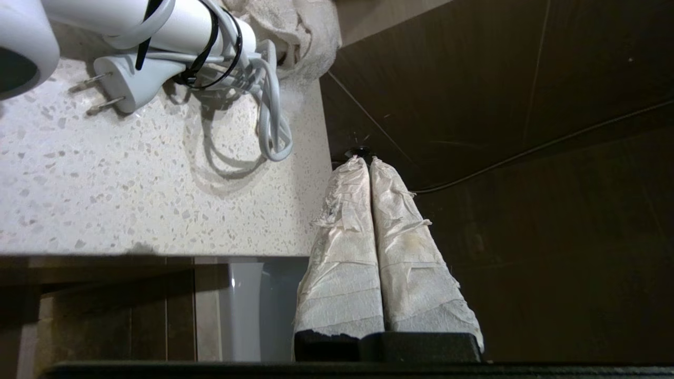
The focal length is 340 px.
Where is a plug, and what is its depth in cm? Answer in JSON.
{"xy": [132, 85], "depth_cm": 17.2}
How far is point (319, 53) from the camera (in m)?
0.325
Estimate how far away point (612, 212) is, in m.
1.004
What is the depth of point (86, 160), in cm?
16.3
